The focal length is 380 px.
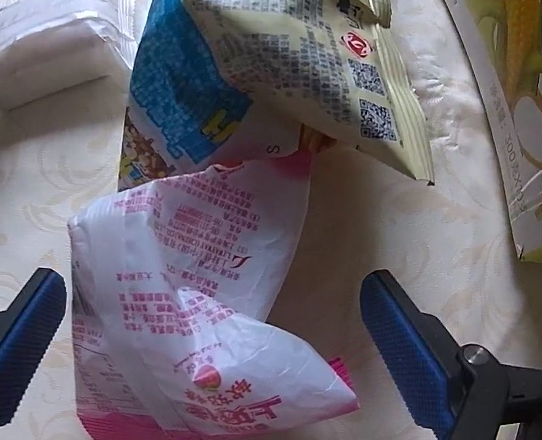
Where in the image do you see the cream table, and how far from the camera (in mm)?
(424, 274), 142 mm

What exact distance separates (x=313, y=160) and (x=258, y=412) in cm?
10.2

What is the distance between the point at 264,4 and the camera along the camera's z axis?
0.089 m

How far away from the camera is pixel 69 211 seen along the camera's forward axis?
0.151 m

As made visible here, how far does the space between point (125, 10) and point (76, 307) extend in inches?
6.16

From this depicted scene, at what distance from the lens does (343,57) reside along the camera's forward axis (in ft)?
0.305

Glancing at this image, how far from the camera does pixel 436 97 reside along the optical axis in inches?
6.43

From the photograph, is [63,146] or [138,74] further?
[63,146]

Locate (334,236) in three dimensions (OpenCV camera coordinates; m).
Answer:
(0.025, 0.007, 0.147)

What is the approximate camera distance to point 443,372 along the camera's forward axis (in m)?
0.074

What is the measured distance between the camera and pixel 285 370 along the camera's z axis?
0.284 feet

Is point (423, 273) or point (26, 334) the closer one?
point (26, 334)

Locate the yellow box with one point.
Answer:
(536, 45)

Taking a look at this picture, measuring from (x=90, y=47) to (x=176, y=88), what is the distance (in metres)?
0.081

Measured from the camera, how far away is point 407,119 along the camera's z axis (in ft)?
0.312

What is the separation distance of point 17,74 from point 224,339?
0.160 meters

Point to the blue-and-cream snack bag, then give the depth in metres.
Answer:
(271,64), 0.091 metres

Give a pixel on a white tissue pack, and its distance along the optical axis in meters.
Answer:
(55, 45), 0.142 meters

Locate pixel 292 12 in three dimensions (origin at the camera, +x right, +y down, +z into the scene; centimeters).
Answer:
(0.7, -5.5, 9.0)

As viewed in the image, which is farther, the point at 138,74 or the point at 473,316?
the point at 473,316

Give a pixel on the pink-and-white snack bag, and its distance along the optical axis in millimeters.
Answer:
(202, 304), 92 millimeters

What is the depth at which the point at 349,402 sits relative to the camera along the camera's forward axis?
0.087m
